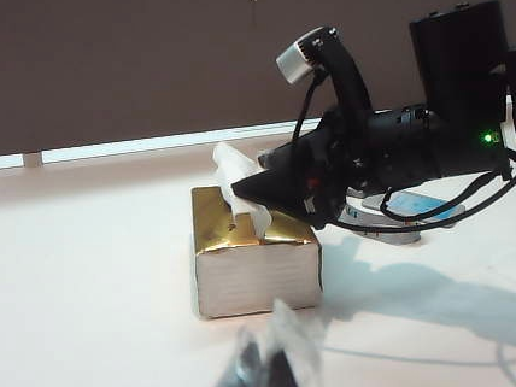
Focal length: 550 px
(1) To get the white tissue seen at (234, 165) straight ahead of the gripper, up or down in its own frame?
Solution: down
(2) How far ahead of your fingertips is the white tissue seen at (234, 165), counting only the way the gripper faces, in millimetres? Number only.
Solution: 327
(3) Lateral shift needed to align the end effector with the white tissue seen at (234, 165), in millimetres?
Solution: left: 62
